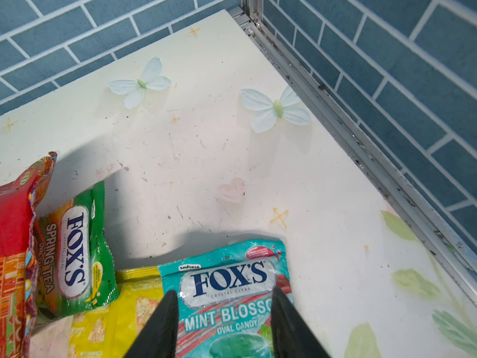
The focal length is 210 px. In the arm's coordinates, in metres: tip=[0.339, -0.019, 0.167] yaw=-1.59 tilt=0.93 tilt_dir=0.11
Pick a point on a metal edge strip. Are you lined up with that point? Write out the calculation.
Metal edge strip: pixel (371, 163)
Spot straight below the gripper: (240, 292)
Offset right in the image ~ 0.181 m
Offset up in the image ~ 0.150 m
Image right, in the arm's axes = (cos(yaw), sin(yaw)) = (cos(-1.59), sin(-1.59)) = (-0.019, -1.000)
Image up, in the arm's axes = (-sin(yaw), cos(yaw)) = (1.000, -0.019)
Move = offset right * image right + offset up * image up = 0.181 * (-0.019, -1.000) + 0.150 * (1.000, -0.019) = (0.147, -0.184) m
Target = tip + move = (0.339, -0.019) + (0.147, -0.184) = (0.486, -0.203) m
Length of the move = sqrt(0.147**2 + (-0.184)**2) = 0.236 m
Lined up (within 0.02 m)? 0.236 >= 0.02, so no
